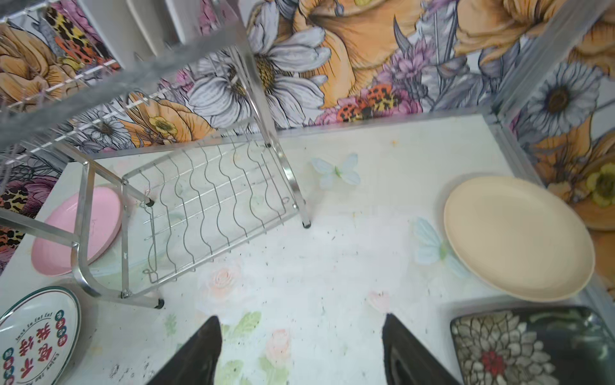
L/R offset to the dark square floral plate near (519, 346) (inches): right: 11.7
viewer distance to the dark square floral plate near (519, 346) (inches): 11.4
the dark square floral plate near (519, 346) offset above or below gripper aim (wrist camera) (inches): down: 8.0
